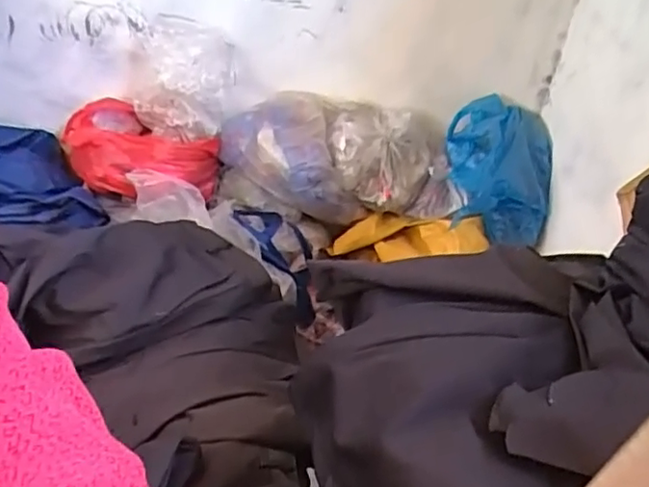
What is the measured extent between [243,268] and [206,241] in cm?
10.4

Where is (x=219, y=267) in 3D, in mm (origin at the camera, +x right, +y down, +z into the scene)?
(-175, 39, 1014)

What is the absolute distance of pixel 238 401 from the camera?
83.7 cm

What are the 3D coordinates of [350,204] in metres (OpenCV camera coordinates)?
(0.060, -0.091, 1.434)

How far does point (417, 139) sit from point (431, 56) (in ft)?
0.615

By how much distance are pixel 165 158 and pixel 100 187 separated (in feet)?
0.552

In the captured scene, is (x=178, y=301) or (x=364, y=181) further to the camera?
(x=364, y=181)

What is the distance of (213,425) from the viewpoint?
81.1 cm

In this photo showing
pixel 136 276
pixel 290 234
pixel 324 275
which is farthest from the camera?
pixel 290 234

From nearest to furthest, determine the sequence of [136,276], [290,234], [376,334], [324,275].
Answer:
[376,334] → [324,275] → [136,276] → [290,234]

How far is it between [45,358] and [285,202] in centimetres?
110.5

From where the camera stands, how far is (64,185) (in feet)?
4.680

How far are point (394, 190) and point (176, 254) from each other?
2.065 feet

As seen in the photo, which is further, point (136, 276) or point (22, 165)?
point (22, 165)

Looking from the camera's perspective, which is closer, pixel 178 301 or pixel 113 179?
pixel 178 301

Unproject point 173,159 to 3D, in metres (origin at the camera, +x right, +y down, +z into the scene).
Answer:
(-0.337, -0.188, 1.369)

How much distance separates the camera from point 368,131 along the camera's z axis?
1411 millimetres

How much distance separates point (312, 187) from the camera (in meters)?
1.383

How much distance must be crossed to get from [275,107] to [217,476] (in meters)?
0.859

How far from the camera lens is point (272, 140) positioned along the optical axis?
1.355m

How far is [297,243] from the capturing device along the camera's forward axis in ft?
4.557

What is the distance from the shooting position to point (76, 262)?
962 mm

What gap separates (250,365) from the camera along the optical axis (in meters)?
0.885
